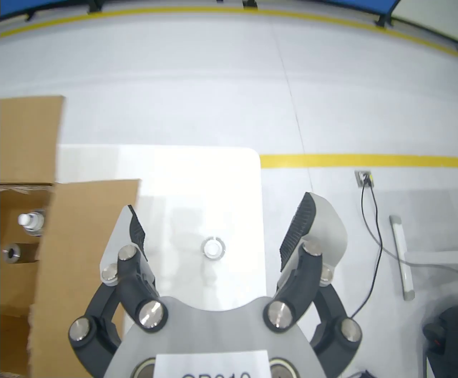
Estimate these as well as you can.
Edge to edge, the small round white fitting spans 1.9 inches.
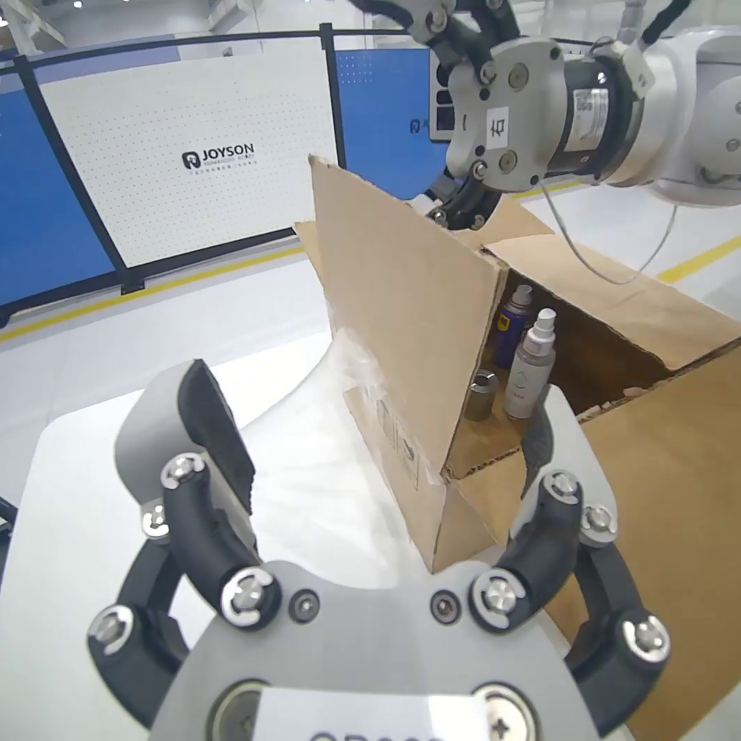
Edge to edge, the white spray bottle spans 1.5 inches.
